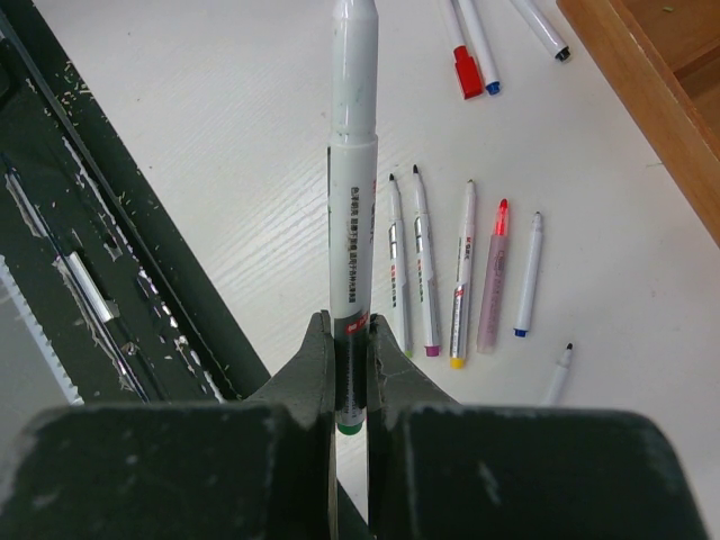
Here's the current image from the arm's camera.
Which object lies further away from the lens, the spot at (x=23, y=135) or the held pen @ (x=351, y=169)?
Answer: the spot at (x=23, y=135)
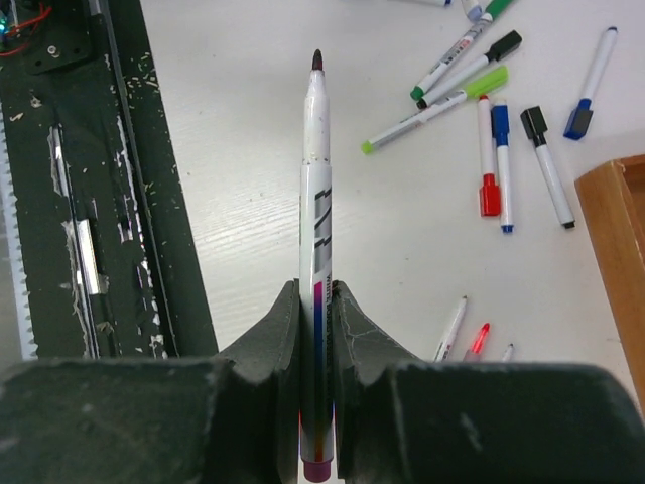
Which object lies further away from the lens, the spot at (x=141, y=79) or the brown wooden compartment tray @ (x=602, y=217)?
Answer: the spot at (x=141, y=79)
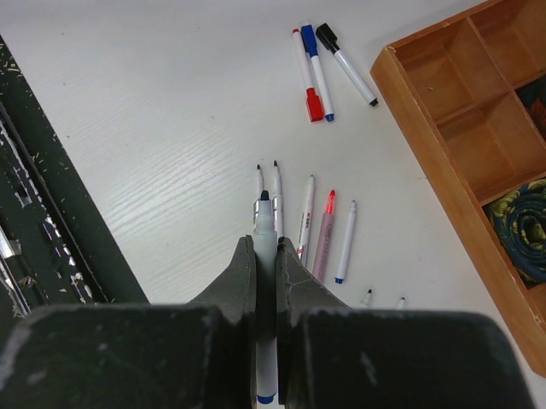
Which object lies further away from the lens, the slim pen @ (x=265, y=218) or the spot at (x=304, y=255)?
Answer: the spot at (x=304, y=255)
